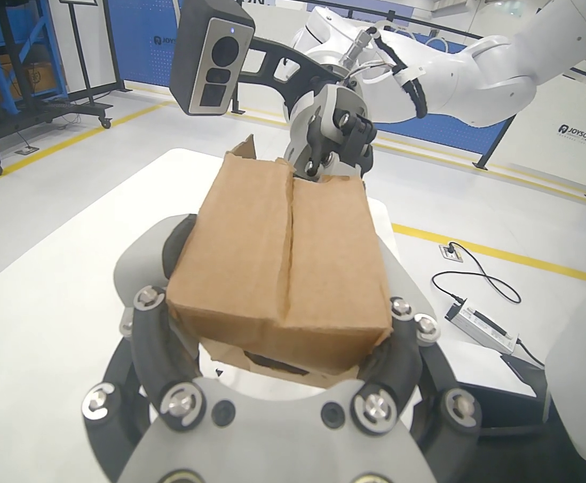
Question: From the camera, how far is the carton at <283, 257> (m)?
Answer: 0.091m

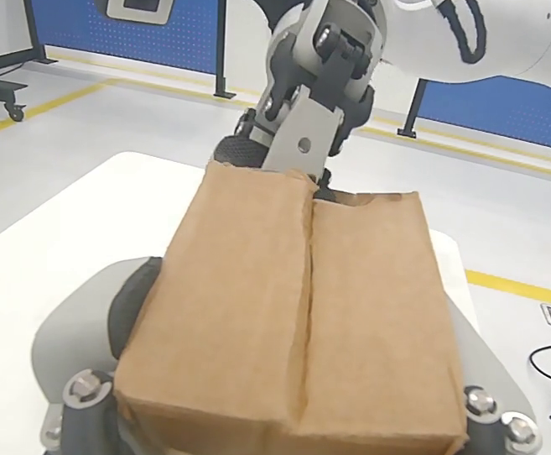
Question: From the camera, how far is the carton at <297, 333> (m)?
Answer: 0.086m

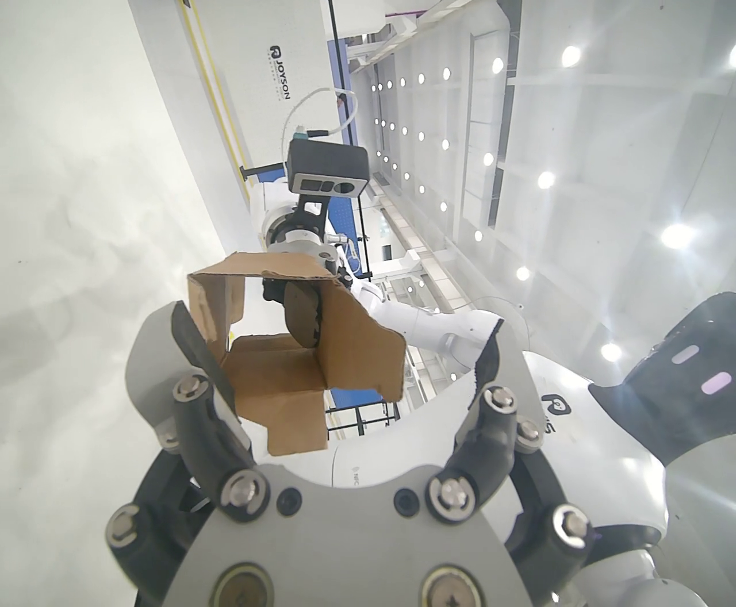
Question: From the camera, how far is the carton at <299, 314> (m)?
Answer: 0.222m

